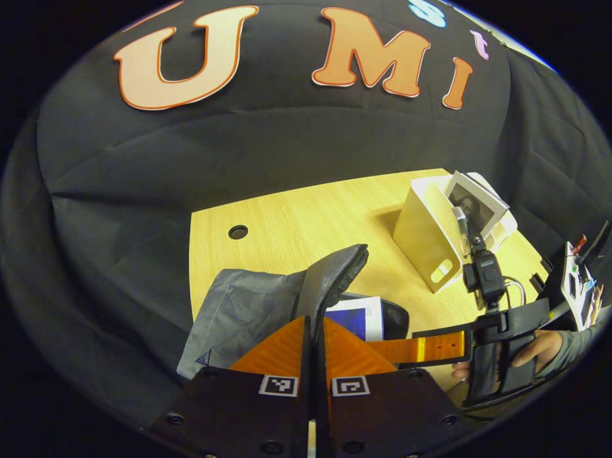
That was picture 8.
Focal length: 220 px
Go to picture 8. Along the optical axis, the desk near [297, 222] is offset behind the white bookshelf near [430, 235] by 19.2 centimeters.
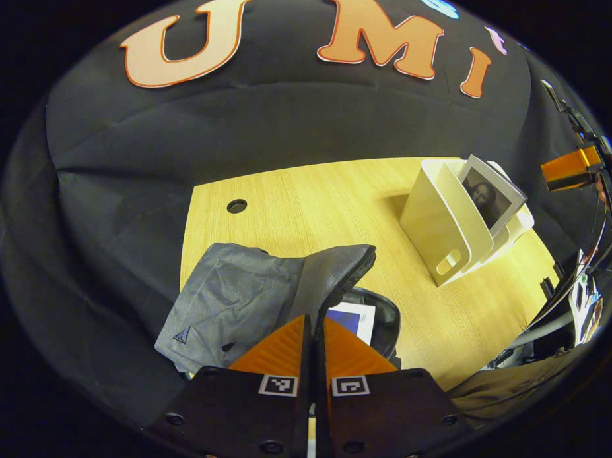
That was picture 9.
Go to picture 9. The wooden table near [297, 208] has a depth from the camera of 56.1 centimeters.
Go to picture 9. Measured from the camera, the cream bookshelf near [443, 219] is 35.6 centimeters away.
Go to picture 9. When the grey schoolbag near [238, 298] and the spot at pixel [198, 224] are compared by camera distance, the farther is the spot at pixel [198, 224].
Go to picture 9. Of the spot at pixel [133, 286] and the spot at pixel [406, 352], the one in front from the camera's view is the spot at pixel [406, 352].
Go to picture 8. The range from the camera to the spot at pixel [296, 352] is 9.2 centimeters.
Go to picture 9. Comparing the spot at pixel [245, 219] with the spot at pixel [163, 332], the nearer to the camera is the spot at pixel [163, 332].
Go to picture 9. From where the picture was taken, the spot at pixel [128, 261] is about 54.8 centimeters away.
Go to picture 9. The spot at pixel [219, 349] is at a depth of 28.6 centimeters.
